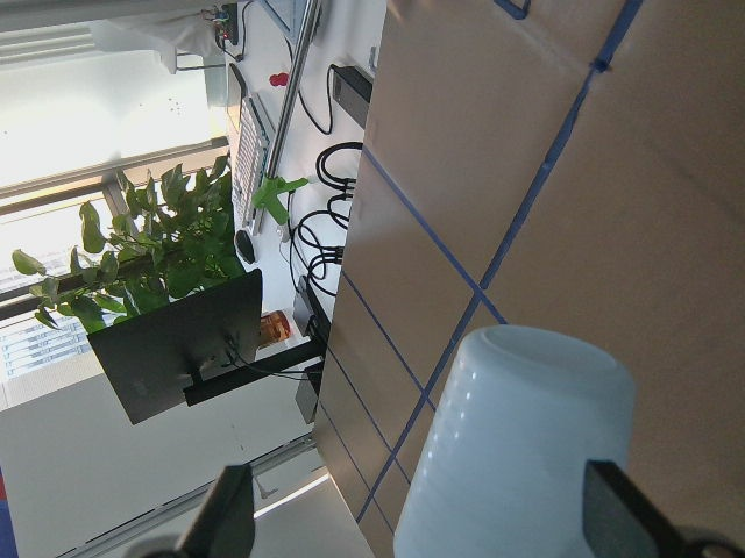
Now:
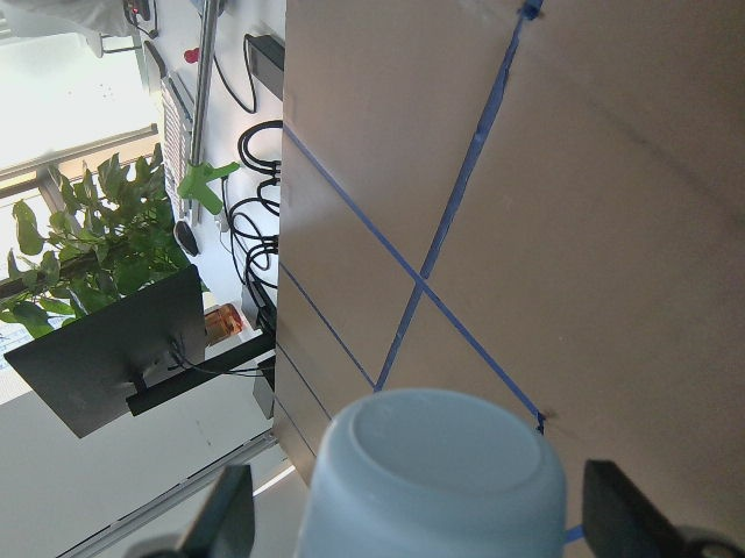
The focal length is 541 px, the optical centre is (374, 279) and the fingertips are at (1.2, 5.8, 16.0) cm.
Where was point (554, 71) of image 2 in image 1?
[618, 115]
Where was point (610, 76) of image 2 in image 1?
[666, 121]
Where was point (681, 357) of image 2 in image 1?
[714, 363]
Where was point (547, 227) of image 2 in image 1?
[601, 246]
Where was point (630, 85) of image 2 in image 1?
[682, 130]
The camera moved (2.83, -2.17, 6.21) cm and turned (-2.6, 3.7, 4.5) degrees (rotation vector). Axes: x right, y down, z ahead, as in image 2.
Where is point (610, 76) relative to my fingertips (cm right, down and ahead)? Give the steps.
Match in image 1: (666, 121)
Lens distortion: small
With the camera's turn undone = (666, 121) rotated by (2.6, -3.7, -4.5) degrees = (613, 79)
Parallax in x = 613 - 610 = 3 px, too small to triangulate
Estimated depth ≈ 26.9 cm
Right of the camera = (x - centre x) * depth / focal length = (610 - 374) * 26.9 / 541 = 11.7 cm
Down from the camera = (y - centre y) * depth / focal length = (76 - 279) * 26.9 / 541 = -10.1 cm
Offset = (right, down, depth) - fingertips = (11.7, -10.1, 26.9) - (1.2, 5.8, 16.0) = (10.5, -15.9, 10.9) cm
Between the fingers? no
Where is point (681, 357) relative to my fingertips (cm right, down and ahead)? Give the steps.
Match in image 1: (714, 363)
Lens distortion: small
With the camera's turn undone = (714, 363) rotated by (2.6, -3.7, -4.5) degrees = (670, 311)
Parallax in y = 311 - 357 = -46 px
Pixels from centre = 311 - 279 = 32 px
Depth = (focal length * move down - pixels from centre * move ahead) / parallax = (541 * (-2.17) - 32 * 6.21) / (-46) = (-1173.97 - 198.72) / (-46) = -1372.69 / (-46) = 29.8 cm
Right of the camera = (x - centre x) * depth / focal length = (681 - 374) * 29.8 / 541 = 16.9 cm
Down from the camera = (y - centre y) * depth / focal length = (357 - 279) * 29.8 / 541 = 4.3 cm
Offset = (right, down, depth) - fingertips = (16.9, 4.3, 29.8) - (1.2, 5.8, 16.0) = (15.7, -1.5, 13.8) cm
Between the fingers? no
